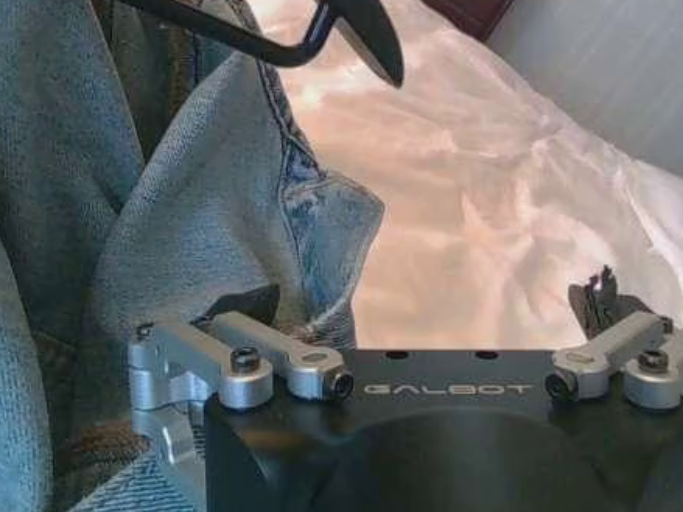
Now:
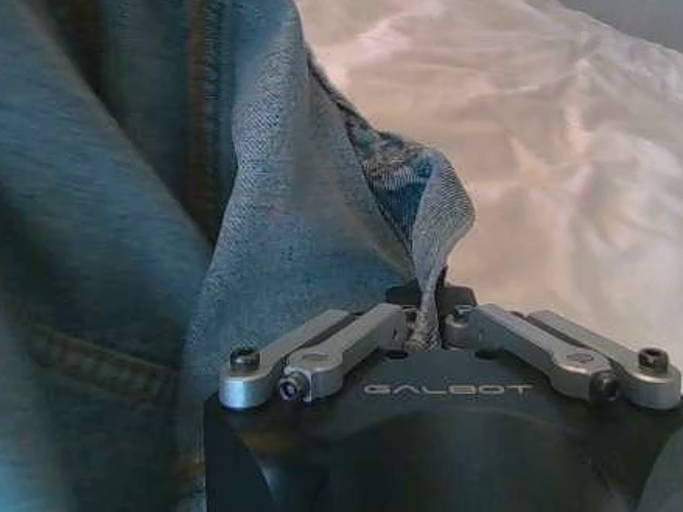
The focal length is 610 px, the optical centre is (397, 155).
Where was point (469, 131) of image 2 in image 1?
[424, 180]
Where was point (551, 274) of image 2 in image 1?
[477, 331]
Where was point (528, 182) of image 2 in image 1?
[471, 240]
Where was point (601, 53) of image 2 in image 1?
[557, 139]
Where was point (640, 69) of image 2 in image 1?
[590, 162]
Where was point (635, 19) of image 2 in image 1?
[592, 118]
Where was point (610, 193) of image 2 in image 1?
[545, 268]
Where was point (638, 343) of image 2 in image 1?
hidden
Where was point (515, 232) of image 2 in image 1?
[451, 284]
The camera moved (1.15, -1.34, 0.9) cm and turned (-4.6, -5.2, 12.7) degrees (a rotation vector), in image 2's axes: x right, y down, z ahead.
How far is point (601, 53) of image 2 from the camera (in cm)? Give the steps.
Same point in image 1: (557, 139)
Lens distortion: small
Without the rotation = (557, 139) rotated by (4.6, 5.2, -12.7) degrees = (606, 47)
Disparity in y = 47 − 53 = -6 px, too small to triangulate
Depth by eye ≈ 115.6 cm
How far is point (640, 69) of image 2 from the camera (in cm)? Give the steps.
Same point in image 1: (590, 162)
Lens distortion: small
Without the rotation = (590, 162) rotated by (4.6, 5.2, -12.7) degrees = (645, 62)
Disparity in y = 62 − 69 = -7 px, too small to triangulate
Depth by eye ≈ 115.2 cm
